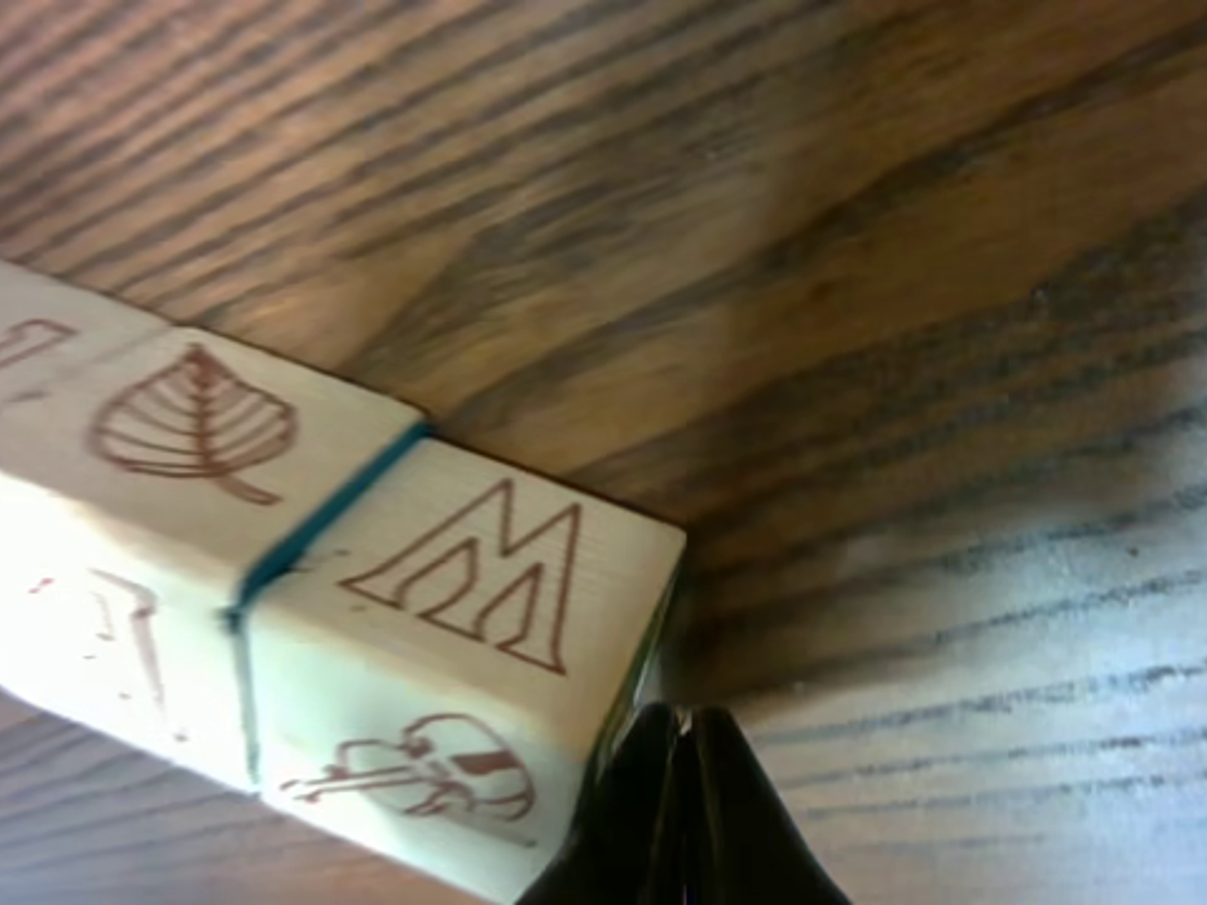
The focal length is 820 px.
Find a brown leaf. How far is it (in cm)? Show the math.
Pixel: (192, 426)
Opposite edges: (117, 396), (292, 441)
Span in pixels = sqrt((292 - 117)^2 + (441 - 396)^2) = 181 px
Real span ≈ 1.8 cm
Distance = focal length * real span / span in pixels = 820 * 1.8 / 181 = 8.2 cm
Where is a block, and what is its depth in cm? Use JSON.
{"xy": [448, 637], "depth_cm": 7.0}
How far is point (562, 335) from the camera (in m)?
0.078
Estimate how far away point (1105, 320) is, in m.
0.064
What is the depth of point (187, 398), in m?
0.081
